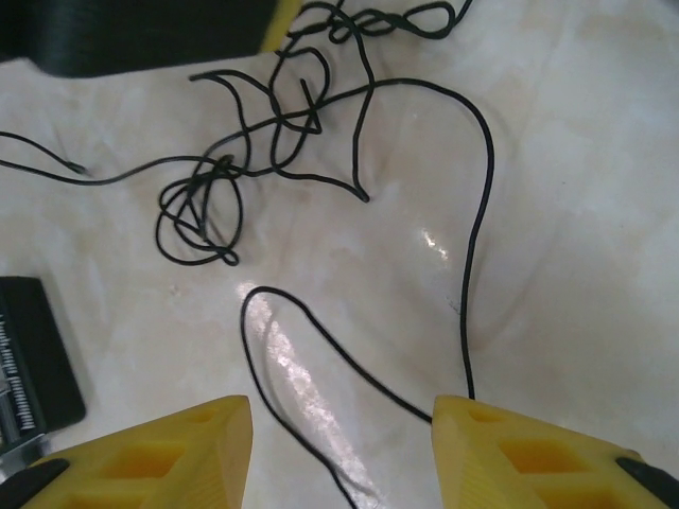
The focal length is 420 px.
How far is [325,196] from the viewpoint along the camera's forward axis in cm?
14.6

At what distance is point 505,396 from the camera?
4.94 inches

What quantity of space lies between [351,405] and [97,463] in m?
0.088

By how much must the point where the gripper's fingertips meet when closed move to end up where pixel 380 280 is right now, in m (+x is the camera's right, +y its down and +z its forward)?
(0.013, -0.028, 0.045)

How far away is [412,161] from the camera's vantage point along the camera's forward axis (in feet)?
0.451

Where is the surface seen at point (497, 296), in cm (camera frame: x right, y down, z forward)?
(4.8, 1.1, 12.8)

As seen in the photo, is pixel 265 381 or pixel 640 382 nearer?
pixel 640 382

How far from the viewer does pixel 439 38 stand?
0.447 feet

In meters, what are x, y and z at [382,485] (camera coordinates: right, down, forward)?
(0.014, 0.073, 0.135)

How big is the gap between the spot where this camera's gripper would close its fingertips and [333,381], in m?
0.048

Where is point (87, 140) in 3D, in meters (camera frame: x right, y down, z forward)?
(-0.109, -0.051, 0.179)

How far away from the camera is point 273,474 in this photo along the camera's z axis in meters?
0.146

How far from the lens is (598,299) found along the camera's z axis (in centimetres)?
12.0

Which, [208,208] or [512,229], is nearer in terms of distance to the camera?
[512,229]

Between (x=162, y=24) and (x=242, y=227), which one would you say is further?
(x=242, y=227)

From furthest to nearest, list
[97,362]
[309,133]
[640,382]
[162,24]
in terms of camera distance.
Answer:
[97,362] → [309,133] → [640,382] → [162,24]

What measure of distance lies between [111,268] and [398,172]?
4.84 inches

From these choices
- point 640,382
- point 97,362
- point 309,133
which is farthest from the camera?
point 97,362

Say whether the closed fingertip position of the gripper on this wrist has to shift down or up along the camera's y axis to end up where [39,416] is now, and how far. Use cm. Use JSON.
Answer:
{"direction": "down", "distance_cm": 2.5}

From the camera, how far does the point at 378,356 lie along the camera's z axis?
0.451 feet

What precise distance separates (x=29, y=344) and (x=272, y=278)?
0.342ft

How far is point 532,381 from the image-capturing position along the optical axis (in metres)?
0.124

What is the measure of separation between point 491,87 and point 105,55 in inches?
4.42

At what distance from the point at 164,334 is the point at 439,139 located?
0.409 feet

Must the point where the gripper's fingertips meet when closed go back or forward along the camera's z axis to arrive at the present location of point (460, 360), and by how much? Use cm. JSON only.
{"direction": "forward", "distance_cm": 3.7}

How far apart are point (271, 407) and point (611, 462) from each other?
0.358 ft

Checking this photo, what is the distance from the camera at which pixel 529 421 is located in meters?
0.076
